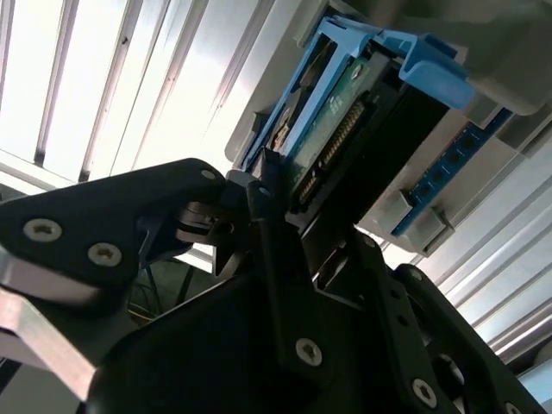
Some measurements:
### What's the depth of the disk at (x=345, y=121) in this frame? No need to be exact.
11 centimeters

### Which is nearer to the camera, would you say: the spot at pixel (x=360, y=166) or the spot at pixel (x=210, y=93)?
the spot at pixel (x=360, y=166)

### Which one is deeper in the image, the spot at pixel (x=96, y=281) or the spot at pixel (x=19, y=16)?
the spot at pixel (x=19, y=16)

### Could you estimate how far the spot at pixel (x=20, y=286) is from the camera? No need to be exact.
6 centimeters

